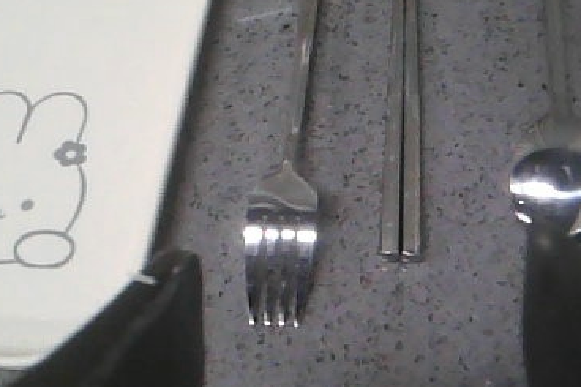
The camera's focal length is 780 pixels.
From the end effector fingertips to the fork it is 6.1 inches.
